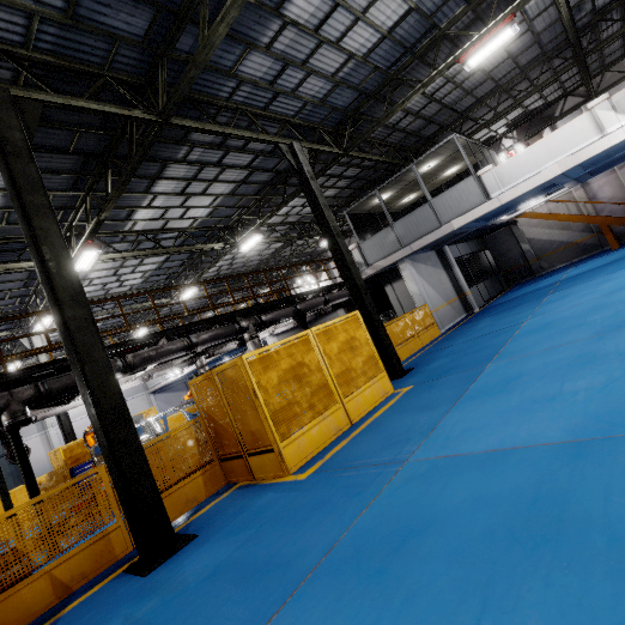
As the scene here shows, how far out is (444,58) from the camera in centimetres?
1309

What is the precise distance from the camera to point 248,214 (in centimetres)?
1932

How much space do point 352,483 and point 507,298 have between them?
1724cm

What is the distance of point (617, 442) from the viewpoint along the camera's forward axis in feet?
11.6

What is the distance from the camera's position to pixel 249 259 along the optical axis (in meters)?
27.2

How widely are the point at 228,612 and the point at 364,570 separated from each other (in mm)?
1376

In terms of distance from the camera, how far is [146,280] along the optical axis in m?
22.2

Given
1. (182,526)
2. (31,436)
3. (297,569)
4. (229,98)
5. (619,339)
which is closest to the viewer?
(297,569)

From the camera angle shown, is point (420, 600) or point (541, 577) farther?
point (420, 600)

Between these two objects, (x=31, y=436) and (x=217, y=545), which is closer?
(x=217, y=545)

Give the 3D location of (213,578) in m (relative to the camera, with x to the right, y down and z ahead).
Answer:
(-1.10, 2.95, 4.40)

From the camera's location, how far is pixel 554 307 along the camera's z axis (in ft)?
37.4

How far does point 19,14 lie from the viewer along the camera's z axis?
6481mm

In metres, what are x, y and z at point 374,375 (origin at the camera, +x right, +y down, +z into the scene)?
(1.52, 1.52, 9.50)

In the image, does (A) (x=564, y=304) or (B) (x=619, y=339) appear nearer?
(B) (x=619, y=339)

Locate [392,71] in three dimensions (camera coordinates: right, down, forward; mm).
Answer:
(2680, -8153, 12549)

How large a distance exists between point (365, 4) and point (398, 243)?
9531 mm

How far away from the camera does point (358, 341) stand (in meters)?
9.55

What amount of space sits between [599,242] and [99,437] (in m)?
26.7

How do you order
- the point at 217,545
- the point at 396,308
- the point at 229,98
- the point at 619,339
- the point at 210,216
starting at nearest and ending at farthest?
the point at 217,545 → the point at 619,339 → the point at 229,98 → the point at 210,216 → the point at 396,308

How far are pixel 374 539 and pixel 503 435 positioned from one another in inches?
81.5

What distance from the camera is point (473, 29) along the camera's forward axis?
1218cm

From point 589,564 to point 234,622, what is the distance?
2.86 metres
